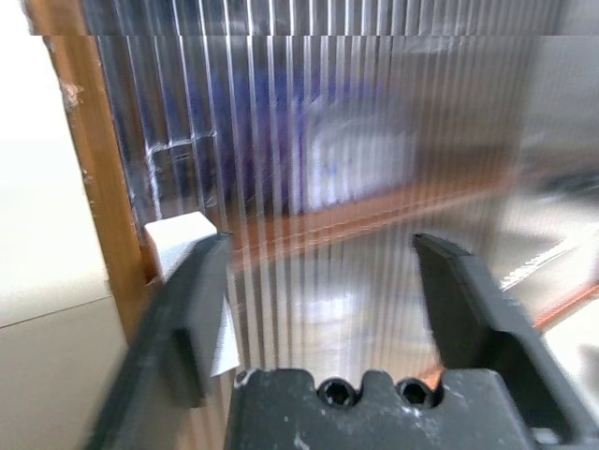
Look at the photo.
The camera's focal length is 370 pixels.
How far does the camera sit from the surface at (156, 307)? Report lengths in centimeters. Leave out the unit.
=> 7.7
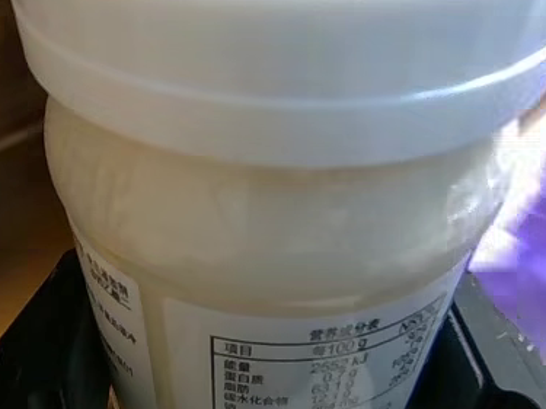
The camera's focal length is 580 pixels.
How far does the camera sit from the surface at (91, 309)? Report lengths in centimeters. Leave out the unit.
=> 7.8
